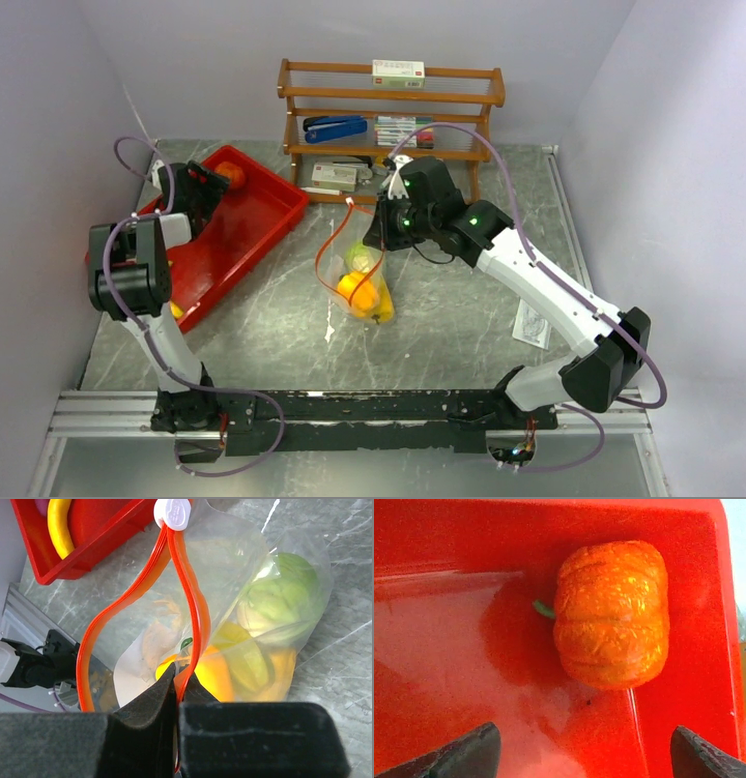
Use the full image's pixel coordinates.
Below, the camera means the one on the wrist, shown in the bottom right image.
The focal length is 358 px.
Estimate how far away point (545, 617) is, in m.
0.199
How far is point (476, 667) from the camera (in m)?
0.174
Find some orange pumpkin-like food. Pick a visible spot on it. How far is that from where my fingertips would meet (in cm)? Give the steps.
Where the fingertips would meet: pixel (583, 732), depth ≈ 14.9 cm
Orange pumpkin-like food: pixel (612, 613), depth ≈ 15.0 cm
Ahead = object depth - fingertip depth = 15.0 - 14.9 = 0.1 cm
Right of the fingertips ≈ 1.2 cm
Down from the fingertips ≈ -4.9 cm
Total distance = √(ahead² + right² + down²) = √(0.1² + 1.2² + (-4.9)²) = 5.0 cm
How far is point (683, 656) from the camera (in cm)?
21.7
